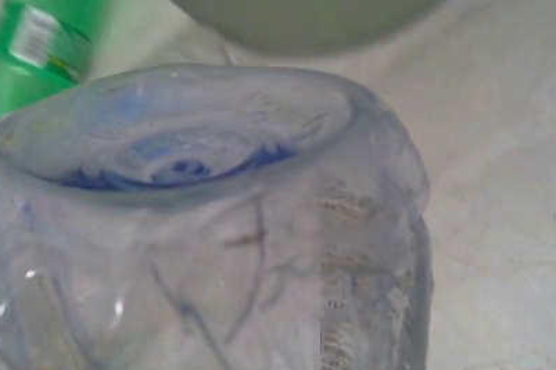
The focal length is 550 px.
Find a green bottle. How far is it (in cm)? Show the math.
Pixel: (38, 53)
Opposite edges: (3, 3), (96, 35)
Size in pixels = √((96 - 3)² + (35 - 3)²) = 98 px
Physical size ≈ 5.8 cm
Distance = focal length × physical size / size in pixels = 550 × 5.8 / 98 = 32.6 cm
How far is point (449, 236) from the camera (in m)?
0.288
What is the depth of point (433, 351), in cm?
28.4
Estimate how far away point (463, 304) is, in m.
0.282
